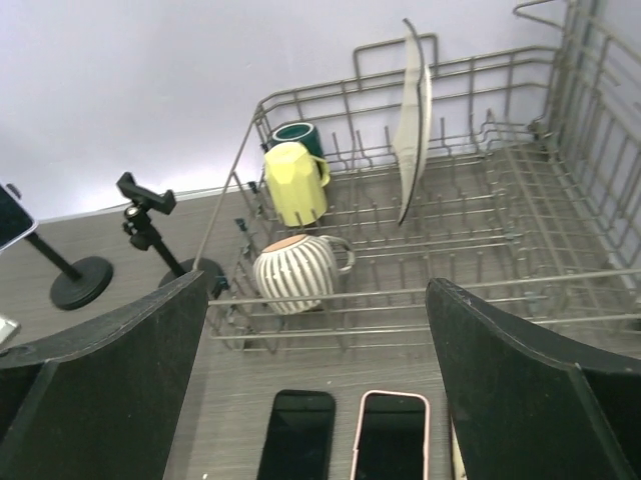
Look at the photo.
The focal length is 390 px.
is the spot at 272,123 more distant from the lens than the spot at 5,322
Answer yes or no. Yes.
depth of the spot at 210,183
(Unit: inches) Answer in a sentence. The depth is 33.3 inches.
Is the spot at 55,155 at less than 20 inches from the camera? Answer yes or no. No.
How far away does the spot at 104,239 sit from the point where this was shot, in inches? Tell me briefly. Around 30.6 inches.
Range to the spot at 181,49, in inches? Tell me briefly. Approximately 25.3 inches.
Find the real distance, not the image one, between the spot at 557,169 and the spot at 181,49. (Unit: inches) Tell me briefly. About 25.3 inches apart.
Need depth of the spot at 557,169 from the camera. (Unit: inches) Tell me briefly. Around 24.6 inches.
